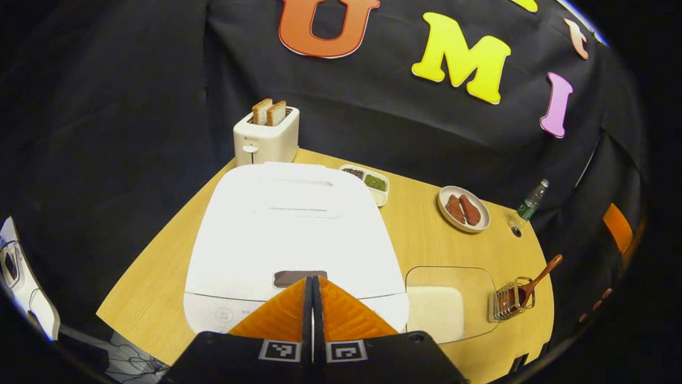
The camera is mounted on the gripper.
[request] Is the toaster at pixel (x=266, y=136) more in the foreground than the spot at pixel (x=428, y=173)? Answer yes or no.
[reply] Yes.
